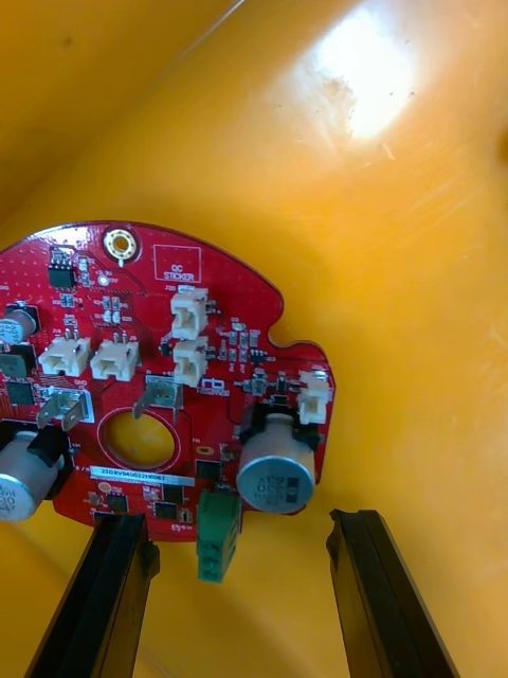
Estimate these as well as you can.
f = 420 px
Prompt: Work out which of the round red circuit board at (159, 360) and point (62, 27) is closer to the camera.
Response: point (62, 27)

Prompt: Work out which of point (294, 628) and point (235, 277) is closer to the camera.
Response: point (235, 277)

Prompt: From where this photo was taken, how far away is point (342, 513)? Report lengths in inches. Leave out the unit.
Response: 3.9

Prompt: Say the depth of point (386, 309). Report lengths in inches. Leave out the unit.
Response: 3.9

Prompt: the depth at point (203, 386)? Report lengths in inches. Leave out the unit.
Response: 3.8

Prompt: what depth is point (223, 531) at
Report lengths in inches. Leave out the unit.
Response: 3.9

